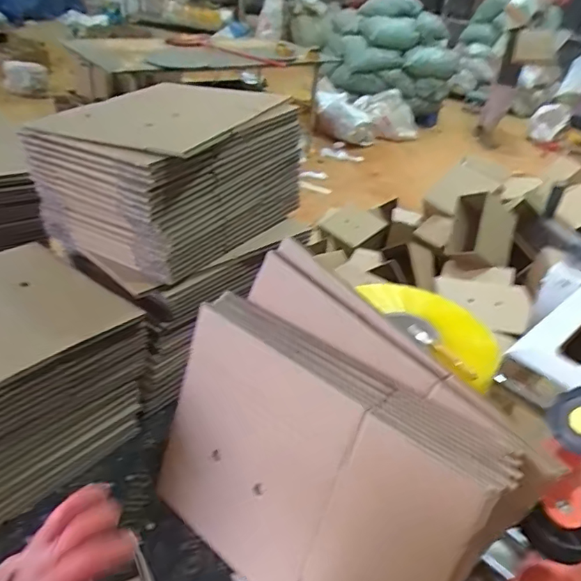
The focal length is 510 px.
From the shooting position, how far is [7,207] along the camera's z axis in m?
1.252

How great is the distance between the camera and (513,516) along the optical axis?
1.715 ft

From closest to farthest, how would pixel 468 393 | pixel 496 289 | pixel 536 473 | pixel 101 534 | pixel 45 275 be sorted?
pixel 101 534
pixel 536 473
pixel 468 393
pixel 45 275
pixel 496 289

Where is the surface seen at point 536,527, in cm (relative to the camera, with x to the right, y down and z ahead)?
(26.0, 25.1, 54.4)

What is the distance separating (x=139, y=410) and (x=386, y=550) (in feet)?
1.666

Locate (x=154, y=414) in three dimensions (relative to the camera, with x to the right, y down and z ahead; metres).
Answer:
(-0.245, 0.222, 0.925)

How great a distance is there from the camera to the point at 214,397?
2.214 ft

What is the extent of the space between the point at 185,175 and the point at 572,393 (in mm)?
611

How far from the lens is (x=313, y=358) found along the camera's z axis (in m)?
0.614

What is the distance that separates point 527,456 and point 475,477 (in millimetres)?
69

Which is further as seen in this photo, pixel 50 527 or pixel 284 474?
pixel 284 474

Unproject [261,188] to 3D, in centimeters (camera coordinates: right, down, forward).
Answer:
(-5.8, -20.5, 103.5)

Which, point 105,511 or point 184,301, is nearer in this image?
point 105,511

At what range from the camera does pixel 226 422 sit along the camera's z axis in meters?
0.683

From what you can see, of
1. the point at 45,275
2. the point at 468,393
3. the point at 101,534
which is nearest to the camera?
the point at 101,534

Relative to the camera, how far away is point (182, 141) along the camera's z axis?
101.8 centimetres

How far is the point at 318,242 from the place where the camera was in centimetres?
268.1

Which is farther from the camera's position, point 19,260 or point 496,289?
point 496,289

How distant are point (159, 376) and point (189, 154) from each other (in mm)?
386

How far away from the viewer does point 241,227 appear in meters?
1.012

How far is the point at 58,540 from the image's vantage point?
0.368m

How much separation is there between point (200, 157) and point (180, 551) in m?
0.600

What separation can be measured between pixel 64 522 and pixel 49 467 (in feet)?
1.465
